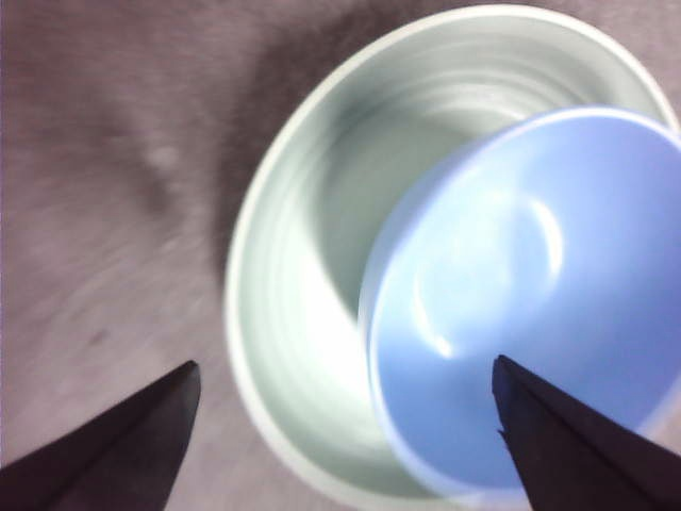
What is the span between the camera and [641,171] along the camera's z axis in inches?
6.61

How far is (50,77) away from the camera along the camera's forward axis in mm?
149

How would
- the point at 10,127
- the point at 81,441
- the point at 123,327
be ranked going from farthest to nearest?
the point at 123,327 > the point at 10,127 > the point at 81,441

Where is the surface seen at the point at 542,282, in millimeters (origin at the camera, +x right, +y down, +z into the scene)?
(82, 11, 207)

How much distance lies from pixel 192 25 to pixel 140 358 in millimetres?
118

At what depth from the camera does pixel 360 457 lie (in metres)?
0.208

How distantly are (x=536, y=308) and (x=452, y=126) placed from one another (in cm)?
8.6

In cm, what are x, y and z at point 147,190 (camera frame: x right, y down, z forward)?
(-6.9, -2.3, 16.6)

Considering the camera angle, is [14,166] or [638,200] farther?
[638,200]

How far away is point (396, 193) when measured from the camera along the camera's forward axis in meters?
0.189

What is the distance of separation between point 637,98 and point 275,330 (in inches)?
6.42

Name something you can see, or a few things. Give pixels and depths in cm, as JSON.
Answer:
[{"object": "bowl", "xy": [531, 297], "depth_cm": 20.8}, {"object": "plate", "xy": [287, 320], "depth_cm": 18.4}]

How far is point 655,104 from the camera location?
186 millimetres

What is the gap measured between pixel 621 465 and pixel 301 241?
124mm

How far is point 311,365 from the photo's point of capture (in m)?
0.194

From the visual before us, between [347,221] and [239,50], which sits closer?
[239,50]

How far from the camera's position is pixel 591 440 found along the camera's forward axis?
0.081 meters

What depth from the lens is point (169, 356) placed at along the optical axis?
0.601 ft
